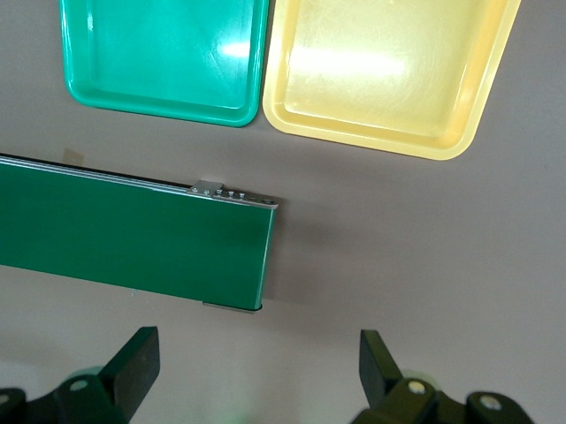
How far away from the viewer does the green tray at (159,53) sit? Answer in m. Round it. 0.44 metres
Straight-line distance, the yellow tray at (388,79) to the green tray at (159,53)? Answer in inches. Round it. 12 inches
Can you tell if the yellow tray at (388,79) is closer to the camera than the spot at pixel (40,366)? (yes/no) yes
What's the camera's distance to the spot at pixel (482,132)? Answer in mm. 441 millimetres
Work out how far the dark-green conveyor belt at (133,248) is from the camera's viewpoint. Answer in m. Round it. 0.46 metres
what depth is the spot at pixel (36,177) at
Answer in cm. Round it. 43 centimetres
